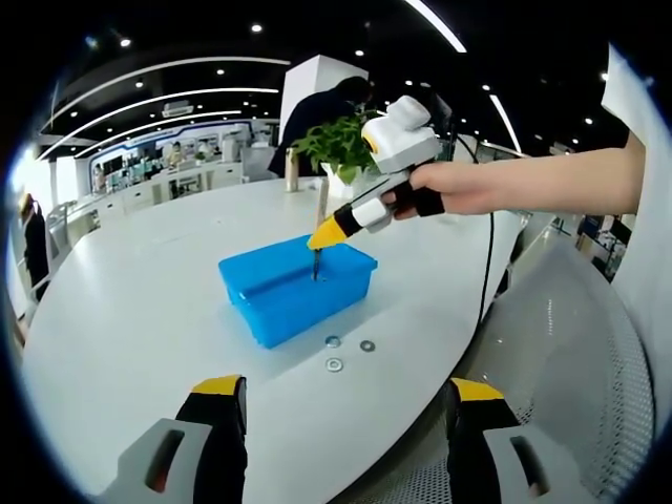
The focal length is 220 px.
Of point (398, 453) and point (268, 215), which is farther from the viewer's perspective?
point (268, 215)

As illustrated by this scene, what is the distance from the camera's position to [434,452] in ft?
0.430

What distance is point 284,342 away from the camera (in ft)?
0.733

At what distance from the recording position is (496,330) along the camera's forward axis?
25.3cm

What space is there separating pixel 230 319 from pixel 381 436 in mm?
211

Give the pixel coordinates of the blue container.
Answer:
(275, 306)

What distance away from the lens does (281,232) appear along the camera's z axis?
47.5 centimetres

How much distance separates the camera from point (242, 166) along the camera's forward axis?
208.4 centimetres

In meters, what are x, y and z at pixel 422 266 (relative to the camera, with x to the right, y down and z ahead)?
(0.140, -0.011, 0.398)

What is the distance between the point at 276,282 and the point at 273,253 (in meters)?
0.042

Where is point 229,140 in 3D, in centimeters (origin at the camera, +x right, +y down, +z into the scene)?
(-161.9, -180.5, 232.6)

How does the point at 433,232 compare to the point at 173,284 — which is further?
the point at 433,232

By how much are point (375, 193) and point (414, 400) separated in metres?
0.204

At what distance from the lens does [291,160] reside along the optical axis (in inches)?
29.78

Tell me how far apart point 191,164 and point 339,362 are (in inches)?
160.73

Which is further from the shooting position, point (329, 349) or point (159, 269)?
point (159, 269)

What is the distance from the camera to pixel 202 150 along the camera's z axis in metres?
3.457

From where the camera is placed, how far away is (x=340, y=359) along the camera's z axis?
213mm
